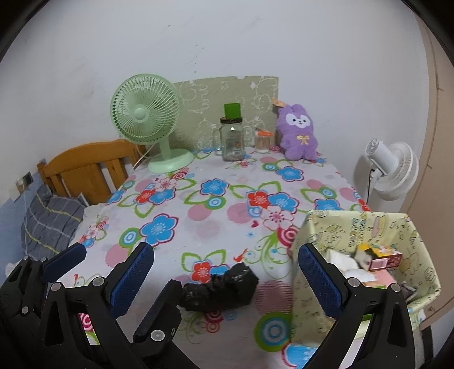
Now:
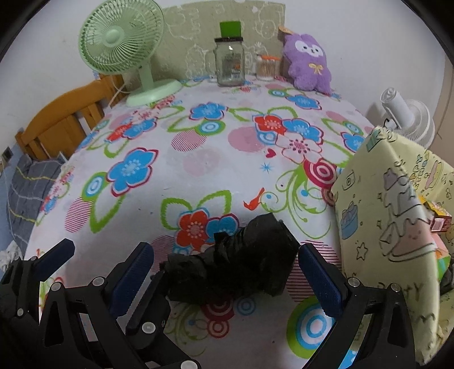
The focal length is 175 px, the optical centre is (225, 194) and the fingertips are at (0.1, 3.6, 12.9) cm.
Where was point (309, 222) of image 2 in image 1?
[274, 269]
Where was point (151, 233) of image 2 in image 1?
[175, 273]
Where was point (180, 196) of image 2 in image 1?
[193, 251]
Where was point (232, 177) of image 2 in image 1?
[227, 241]
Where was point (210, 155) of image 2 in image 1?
[213, 225]
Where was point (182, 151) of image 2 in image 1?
[195, 220]
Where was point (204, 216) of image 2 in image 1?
[208, 264]
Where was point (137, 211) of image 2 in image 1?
[165, 259]
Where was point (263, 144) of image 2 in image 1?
[251, 216]
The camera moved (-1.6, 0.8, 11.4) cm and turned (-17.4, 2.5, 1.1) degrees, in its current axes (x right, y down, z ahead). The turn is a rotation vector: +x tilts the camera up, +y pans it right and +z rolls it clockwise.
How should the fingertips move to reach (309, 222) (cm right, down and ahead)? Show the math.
Match in image 1: (274, 269)
Lens distortion: small
Corrected for the turn = (274, 269) rotated by (17.4, -2.5, -1.1) degrees = (263, 211)
Disparity in x = 263 - 309 = -46 px
Pixels from centre = 263 - 225 = 38 px
Depth = (focal length * move right - pixels from centre * move ahead) / disparity = (175 * (-1.6) - 38 * 11.4) / (-46) = (-280 - 433.2) / (-46) = -713.2 / (-46) = 15.5 cm
Right of the camera ≈ 8.1 cm
Down from the camera ≈ 2.8 cm
From the fingertips = (right, down, depth) - fingertips = (8.1, 2.8, 15.5) - (0.1, 3.6, 12.9) = (8.0, -0.8, 2.6) cm
Between the fingers? no
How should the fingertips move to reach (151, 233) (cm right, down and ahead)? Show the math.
Match in image 1: (175, 273)
Lens distortion: large, but it mostly cancels out here
Corrected for the turn = (175, 273) rotated by (17.4, -2.5, -1.1) degrees = (172, 217)
Disparity in x = 172 - 151 = 21 px
Pixels from centre = 172 - 225 = -53 px
Depth = (focal length * move right - pixels from centre * move ahead) / disparity = (175 * (-1.6) - (-53) * 11.4) / 21 = (-280 - (-604.2)) / 21 = 324.2 / 21 = 15.4 cm
Right of the camera ≈ -7.0 cm
Down from the camera ≈ 3.7 cm
From the fingertips = (right, down, depth) - fingertips = (-7.0, 3.7, 15.4) - (0.1, 3.6, 12.9) = (-7.1, 0.1, 2.5) cm
Between the fingers? no
